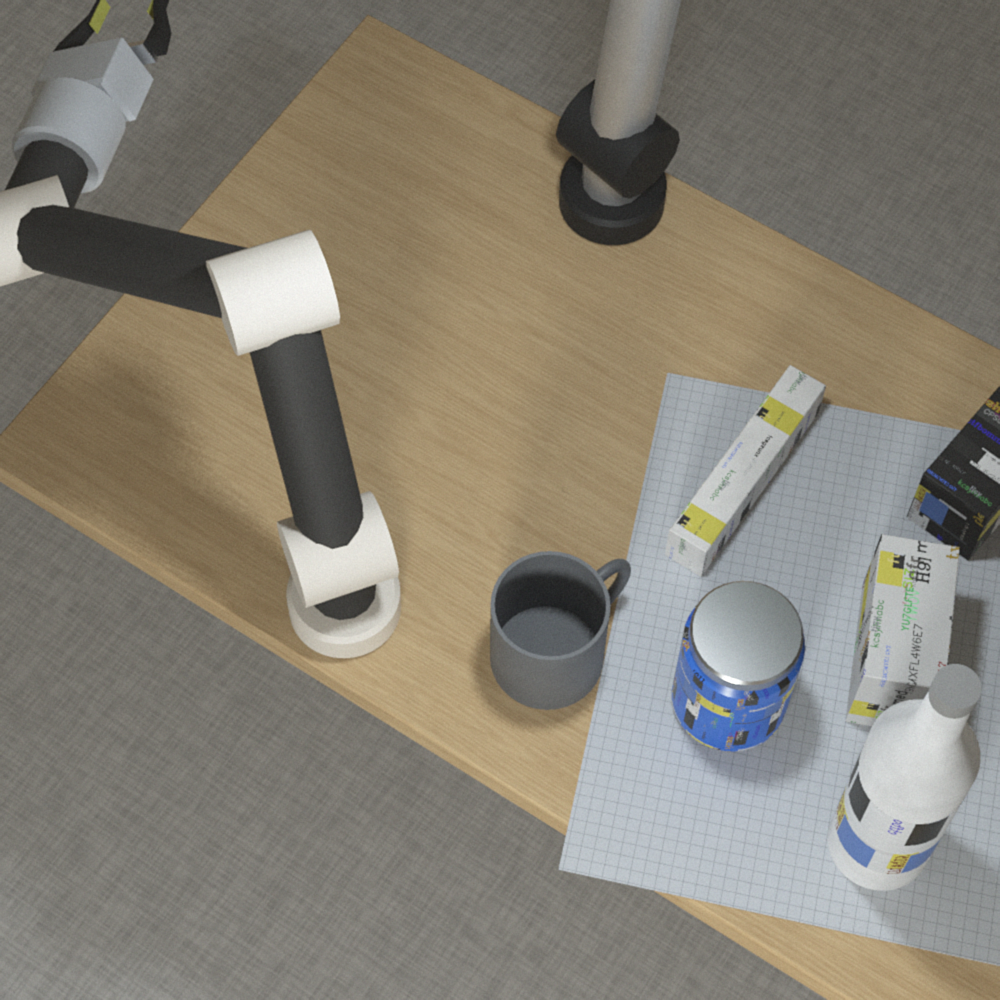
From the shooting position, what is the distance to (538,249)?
6.112ft

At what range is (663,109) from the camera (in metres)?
2.757

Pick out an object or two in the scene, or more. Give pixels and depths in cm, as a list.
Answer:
- mug [551, 623]: 169.8 cm

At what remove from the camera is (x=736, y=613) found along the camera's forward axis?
1564 mm

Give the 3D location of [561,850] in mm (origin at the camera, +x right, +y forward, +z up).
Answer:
(65, 2308, -371)

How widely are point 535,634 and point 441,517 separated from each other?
0.419 ft

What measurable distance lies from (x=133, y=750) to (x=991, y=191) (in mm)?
1250

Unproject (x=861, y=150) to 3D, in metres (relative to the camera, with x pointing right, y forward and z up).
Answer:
(0.453, 2.731, 0.438)

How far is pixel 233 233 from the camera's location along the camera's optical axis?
6.128 feet

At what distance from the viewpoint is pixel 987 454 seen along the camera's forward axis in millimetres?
1688

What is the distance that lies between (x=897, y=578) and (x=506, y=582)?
29.1 centimetres

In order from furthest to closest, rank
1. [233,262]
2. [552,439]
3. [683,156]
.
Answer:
1. [683,156]
2. [552,439]
3. [233,262]

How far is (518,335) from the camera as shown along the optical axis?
182.3 centimetres

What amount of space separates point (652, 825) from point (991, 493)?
0.365m

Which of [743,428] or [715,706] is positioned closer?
[715,706]

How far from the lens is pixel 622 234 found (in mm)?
1847

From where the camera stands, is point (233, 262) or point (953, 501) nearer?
point (233, 262)

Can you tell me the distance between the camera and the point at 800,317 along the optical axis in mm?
1834
